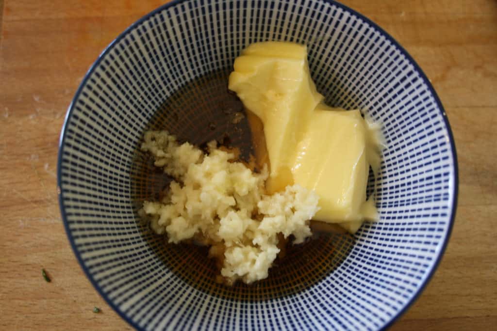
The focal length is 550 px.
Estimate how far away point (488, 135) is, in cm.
19.3
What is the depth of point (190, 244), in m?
0.184
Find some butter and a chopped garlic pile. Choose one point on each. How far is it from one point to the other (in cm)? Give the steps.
Butter: at (307, 132), depth ≈ 18.4 cm
Chopped garlic pile: at (225, 207), depth ≈ 17.4 cm
Difference across the image ≈ 3.6 cm
Depth difference = 18.4 − 17.4 = 1.0 cm
Distance = √(difference across the image² + depth difference²) = √(3.6² + 1.0²) = 3.7 cm
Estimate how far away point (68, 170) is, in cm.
15.6
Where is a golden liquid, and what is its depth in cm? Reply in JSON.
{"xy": [244, 135], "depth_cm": 19.6}
